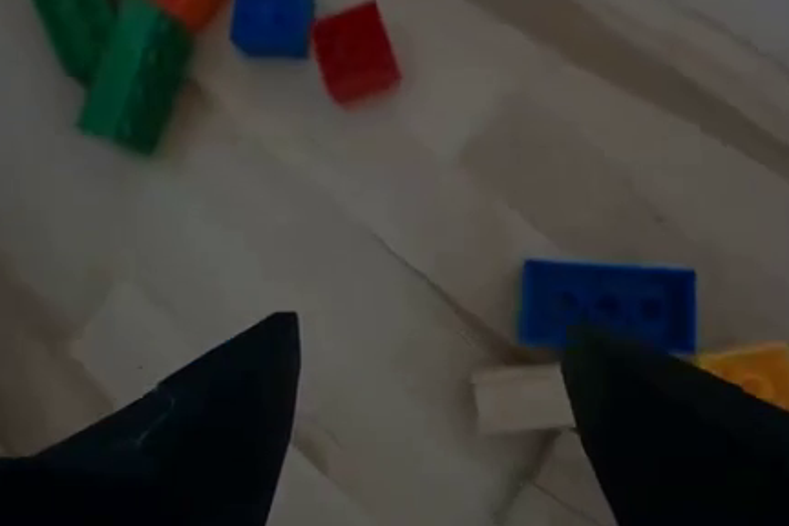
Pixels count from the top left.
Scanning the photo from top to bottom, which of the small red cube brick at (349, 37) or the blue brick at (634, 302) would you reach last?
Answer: the blue brick
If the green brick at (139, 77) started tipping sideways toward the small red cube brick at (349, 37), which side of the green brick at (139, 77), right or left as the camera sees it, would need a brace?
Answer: right
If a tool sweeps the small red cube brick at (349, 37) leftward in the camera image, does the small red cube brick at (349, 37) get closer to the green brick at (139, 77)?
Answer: yes
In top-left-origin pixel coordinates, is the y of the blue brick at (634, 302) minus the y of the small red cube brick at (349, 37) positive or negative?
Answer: positive
